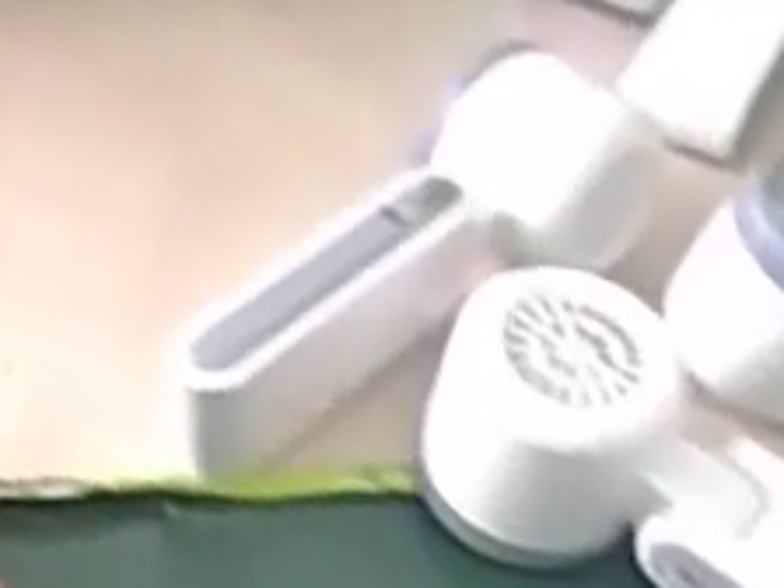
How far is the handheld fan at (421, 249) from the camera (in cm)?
55.7
